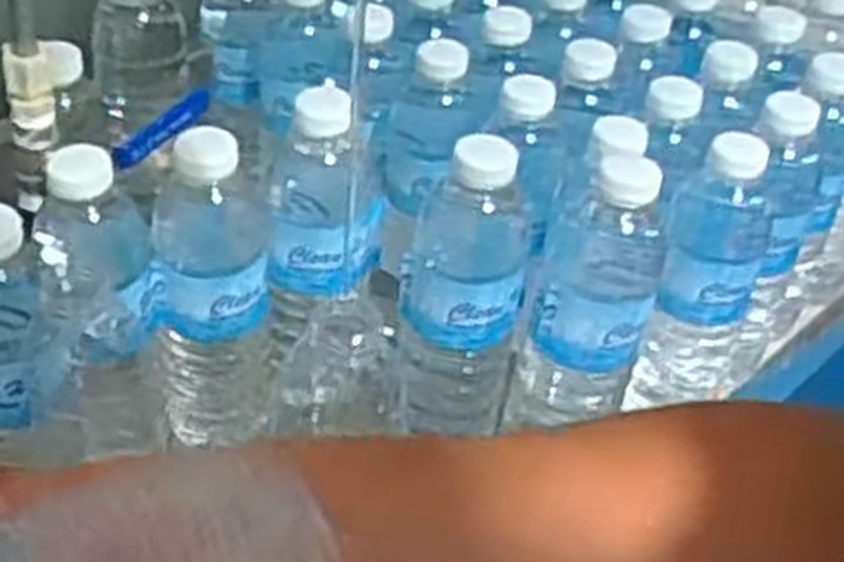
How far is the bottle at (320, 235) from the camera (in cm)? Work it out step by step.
Endpoints: (324, 82), (333, 432)
True span ~ 19.6 cm
Apparent span = sqrt((333 - 324)**2 + (432 - 82)**2) = 350 px
Focal length ~ 1210 px
Depth = focal length * true span / apparent span = 1210 * 19.6 / 350 = 67.8 cm
